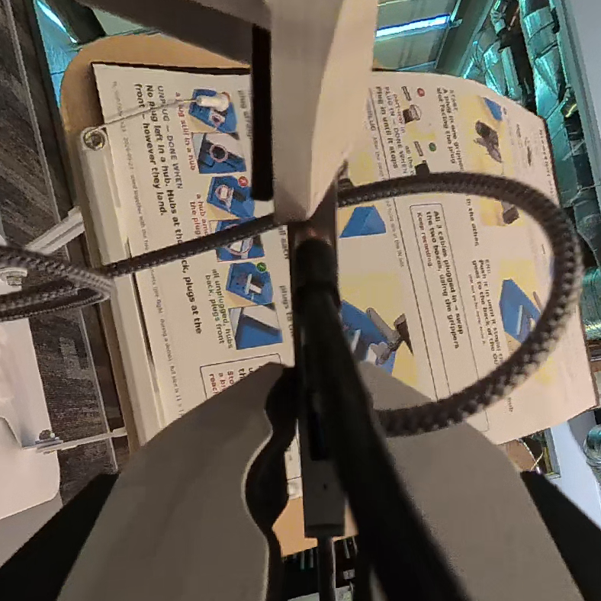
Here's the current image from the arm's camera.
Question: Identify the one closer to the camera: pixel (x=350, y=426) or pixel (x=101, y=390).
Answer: pixel (x=350, y=426)

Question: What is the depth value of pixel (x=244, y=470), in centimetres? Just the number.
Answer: 9.3

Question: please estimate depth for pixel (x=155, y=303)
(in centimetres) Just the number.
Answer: 38.0

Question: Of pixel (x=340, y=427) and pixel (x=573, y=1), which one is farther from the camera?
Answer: pixel (x=573, y=1)

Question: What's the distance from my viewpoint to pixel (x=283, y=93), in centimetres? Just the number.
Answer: 10.0

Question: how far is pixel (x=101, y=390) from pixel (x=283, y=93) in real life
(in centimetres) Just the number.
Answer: 292.7

